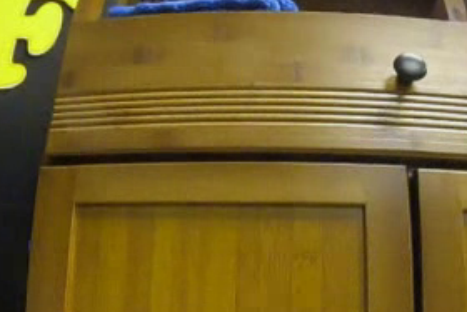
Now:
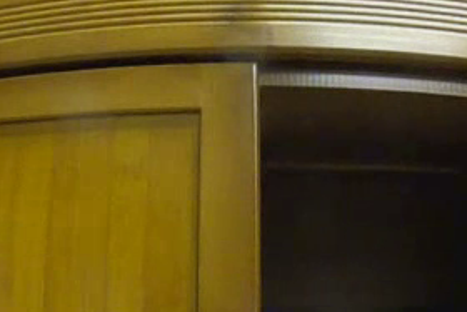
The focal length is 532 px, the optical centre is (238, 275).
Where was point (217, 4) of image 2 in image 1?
[371, 107]
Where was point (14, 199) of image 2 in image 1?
[204, 276]
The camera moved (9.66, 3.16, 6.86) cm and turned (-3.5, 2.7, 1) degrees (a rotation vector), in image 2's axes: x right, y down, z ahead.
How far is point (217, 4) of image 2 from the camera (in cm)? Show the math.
Same point in image 1: (371, 107)
Lens distortion: too large to triangulate
Depth ≈ 31.2 cm
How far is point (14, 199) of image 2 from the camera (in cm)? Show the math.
Same point in image 1: (204, 276)
Lens distortion: too large to triangulate
Depth ≈ 30.8 cm
